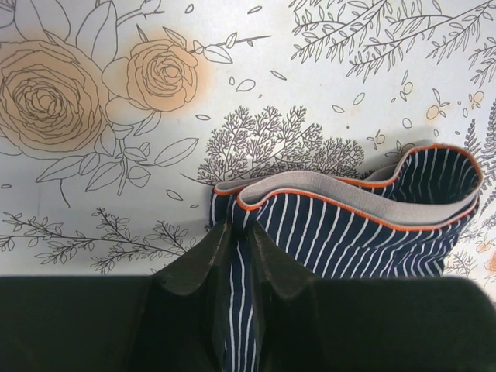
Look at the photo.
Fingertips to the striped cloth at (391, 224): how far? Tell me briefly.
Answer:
About 7.7 centimetres straight-line.
